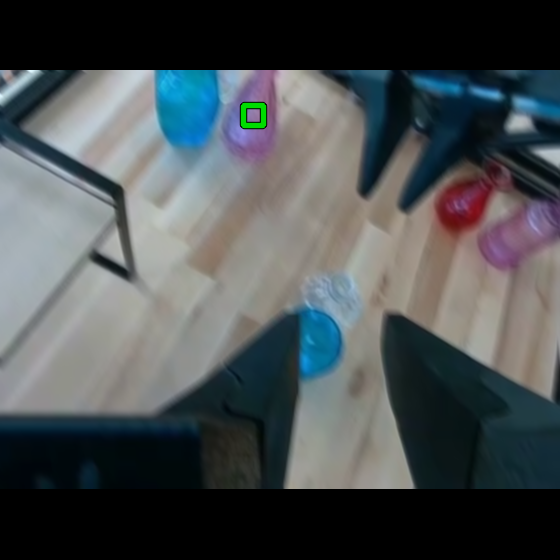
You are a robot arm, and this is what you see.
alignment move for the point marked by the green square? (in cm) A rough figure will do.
Left 8 cm / up 4 cm
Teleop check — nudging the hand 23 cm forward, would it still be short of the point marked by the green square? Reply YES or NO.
YES
